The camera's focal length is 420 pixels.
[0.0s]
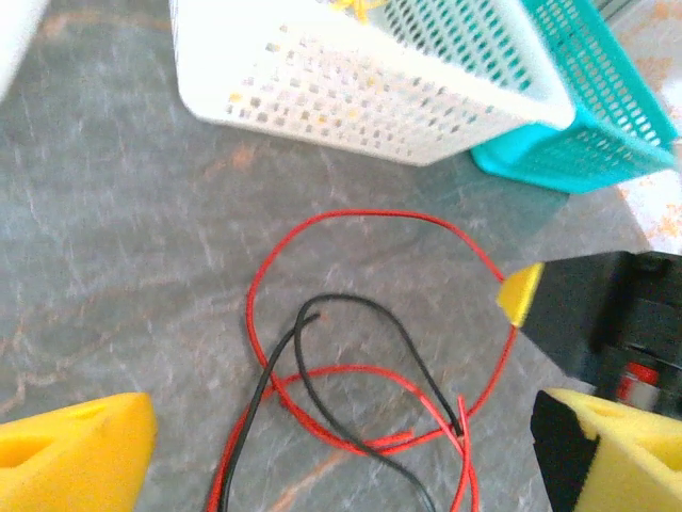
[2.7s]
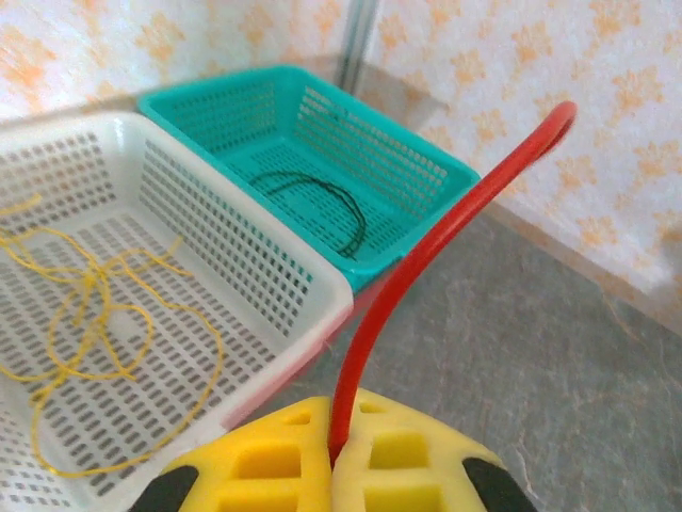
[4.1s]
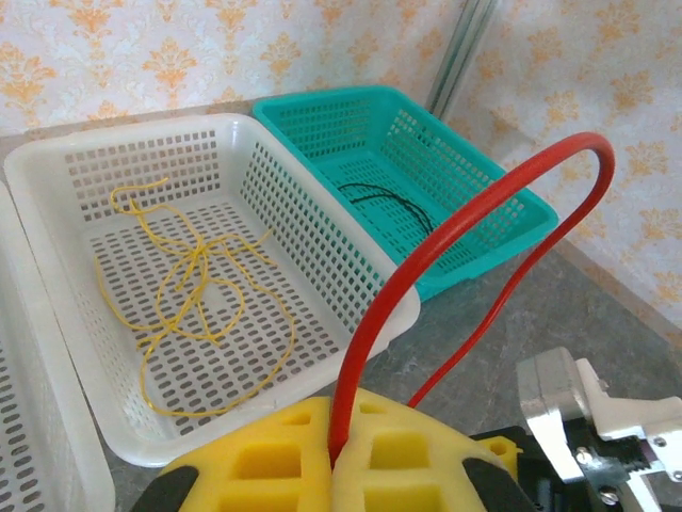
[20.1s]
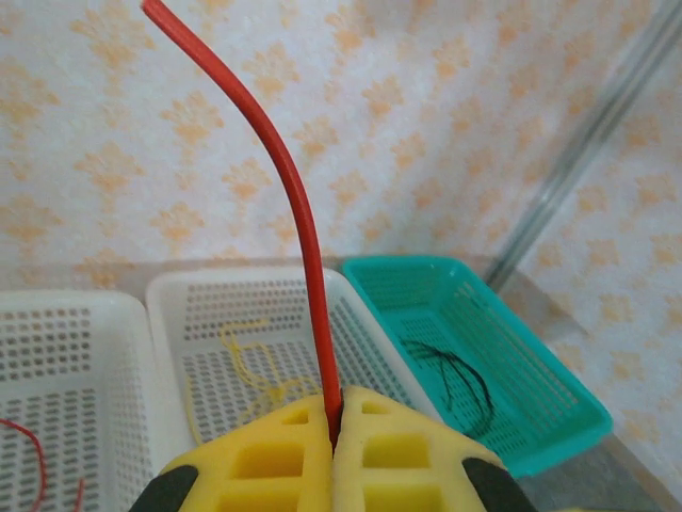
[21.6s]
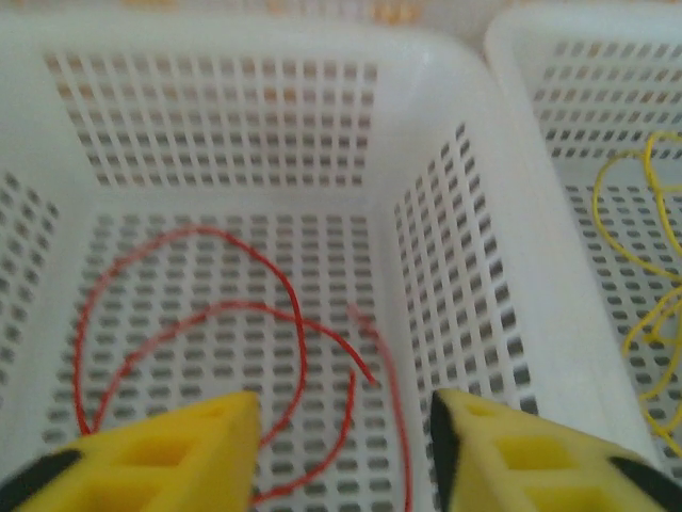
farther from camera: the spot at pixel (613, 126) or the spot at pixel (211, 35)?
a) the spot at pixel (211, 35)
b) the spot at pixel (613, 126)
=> b)
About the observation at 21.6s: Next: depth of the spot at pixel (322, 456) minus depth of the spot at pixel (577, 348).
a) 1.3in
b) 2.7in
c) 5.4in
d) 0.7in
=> b)
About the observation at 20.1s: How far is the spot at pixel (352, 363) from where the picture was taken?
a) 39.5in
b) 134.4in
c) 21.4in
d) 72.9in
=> c)
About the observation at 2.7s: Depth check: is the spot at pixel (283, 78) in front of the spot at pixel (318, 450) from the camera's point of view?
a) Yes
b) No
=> b)
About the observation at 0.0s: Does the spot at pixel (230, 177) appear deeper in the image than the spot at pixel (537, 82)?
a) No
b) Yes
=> a)
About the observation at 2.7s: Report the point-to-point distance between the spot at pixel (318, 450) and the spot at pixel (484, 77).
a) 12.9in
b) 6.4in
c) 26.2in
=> c)
